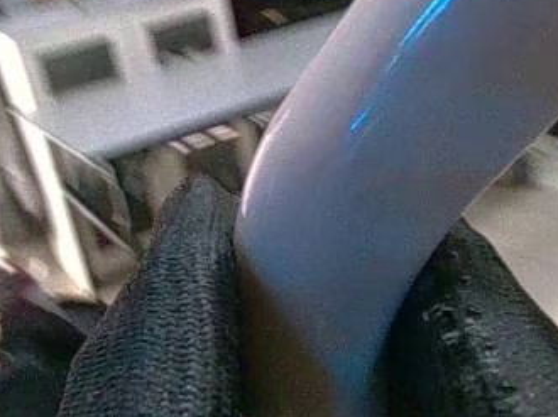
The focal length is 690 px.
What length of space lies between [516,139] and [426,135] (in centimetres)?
1.2

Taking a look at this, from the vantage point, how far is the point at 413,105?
6.6 cm

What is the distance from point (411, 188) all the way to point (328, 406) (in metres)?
0.028

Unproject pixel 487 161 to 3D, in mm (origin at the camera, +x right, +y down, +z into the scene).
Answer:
(22, -5, 73)

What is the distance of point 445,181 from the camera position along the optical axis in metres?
0.069

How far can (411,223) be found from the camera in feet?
0.227

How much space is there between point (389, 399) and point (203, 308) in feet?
0.080

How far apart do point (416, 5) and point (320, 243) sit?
0.083 ft

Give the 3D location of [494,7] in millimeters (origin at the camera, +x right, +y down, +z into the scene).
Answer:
(20, -18, 63)

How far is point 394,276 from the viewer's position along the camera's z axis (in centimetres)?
7.1

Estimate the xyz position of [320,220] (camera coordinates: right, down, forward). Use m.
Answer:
(0.004, 0.001, 0.070)

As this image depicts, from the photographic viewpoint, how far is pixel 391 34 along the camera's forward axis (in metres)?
0.066

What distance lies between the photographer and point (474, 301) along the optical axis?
2.63 inches

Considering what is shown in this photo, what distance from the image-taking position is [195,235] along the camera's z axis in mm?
74

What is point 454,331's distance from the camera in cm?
6.4

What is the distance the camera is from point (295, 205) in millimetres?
71
